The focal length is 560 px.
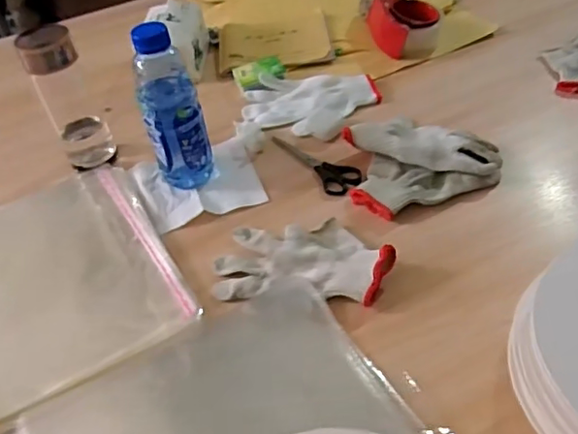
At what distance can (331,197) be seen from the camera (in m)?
0.690

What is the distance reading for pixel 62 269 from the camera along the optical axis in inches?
25.25

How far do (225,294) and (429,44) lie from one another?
564 millimetres

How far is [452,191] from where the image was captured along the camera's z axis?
661 millimetres

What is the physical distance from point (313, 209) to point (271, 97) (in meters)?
0.243

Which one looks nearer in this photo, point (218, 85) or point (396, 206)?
point (396, 206)

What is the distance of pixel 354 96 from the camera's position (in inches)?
32.01

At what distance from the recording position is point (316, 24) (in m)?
0.952

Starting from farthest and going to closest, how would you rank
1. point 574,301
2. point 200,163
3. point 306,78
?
1. point 306,78
2. point 200,163
3. point 574,301

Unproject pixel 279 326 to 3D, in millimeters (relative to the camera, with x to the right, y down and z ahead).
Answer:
(-9, 111, 570)

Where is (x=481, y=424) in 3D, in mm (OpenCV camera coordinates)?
(162, 175, 474)

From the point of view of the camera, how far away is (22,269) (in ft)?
2.115

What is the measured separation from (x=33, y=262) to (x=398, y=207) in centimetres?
42.4

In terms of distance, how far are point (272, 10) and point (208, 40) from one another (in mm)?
130

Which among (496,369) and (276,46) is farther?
(276,46)

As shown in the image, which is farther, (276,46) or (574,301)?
(276,46)

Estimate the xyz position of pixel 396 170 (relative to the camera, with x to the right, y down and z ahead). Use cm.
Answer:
(13.2, -5.8, 69.3)

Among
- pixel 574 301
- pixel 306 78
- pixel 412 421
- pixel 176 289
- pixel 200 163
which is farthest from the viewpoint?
pixel 306 78

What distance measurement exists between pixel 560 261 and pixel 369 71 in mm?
445

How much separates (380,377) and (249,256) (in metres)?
0.198

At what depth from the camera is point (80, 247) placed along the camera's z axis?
656 millimetres

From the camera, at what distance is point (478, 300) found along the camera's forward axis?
56.0 centimetres

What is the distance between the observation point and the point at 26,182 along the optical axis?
0.790 metres
